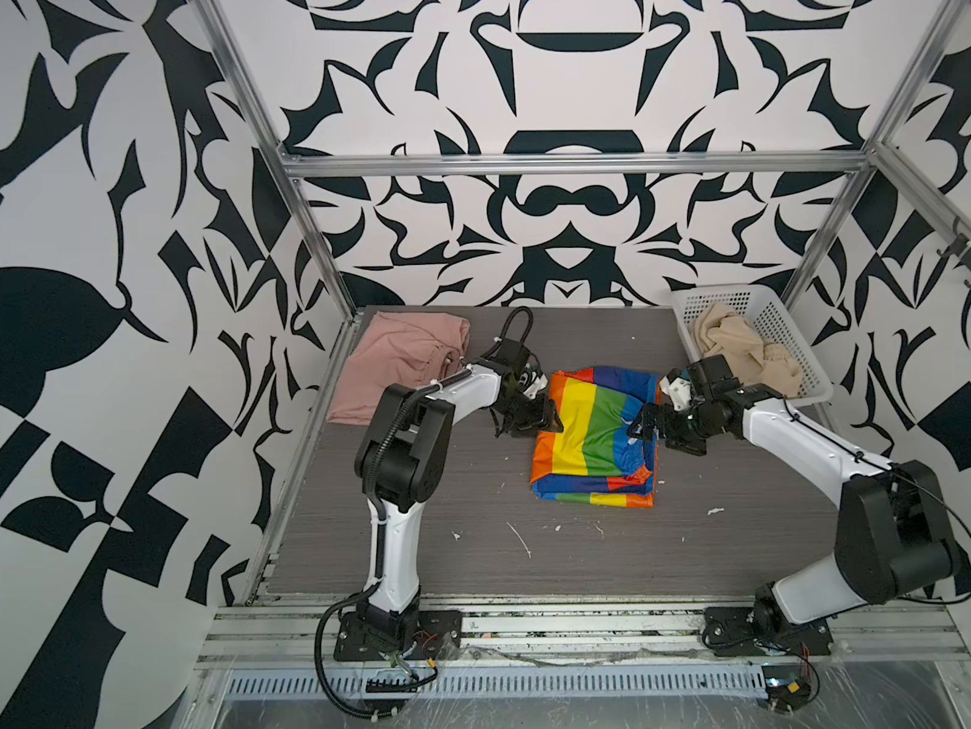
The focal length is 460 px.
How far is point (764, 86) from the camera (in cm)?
85.9
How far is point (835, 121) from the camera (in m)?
0.91
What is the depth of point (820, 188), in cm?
102.2
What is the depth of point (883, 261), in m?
0.93
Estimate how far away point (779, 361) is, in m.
1.03
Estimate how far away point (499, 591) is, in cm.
80.3
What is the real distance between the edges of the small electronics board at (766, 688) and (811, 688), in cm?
6.6
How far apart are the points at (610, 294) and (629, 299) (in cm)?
6.5
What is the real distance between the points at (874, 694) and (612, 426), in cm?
58.1
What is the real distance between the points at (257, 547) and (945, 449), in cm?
126.4
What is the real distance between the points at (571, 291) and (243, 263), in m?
0.75
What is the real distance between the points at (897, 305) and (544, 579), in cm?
84.5
